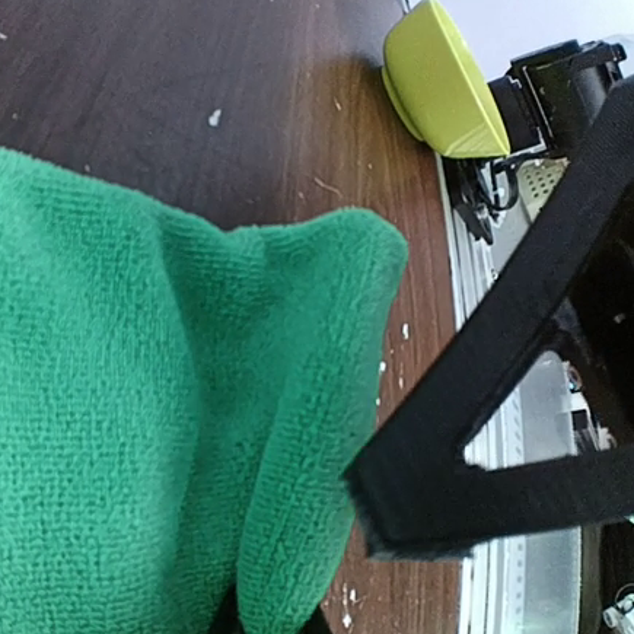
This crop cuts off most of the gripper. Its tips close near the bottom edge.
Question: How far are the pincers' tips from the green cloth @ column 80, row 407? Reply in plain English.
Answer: 0.058 metres.

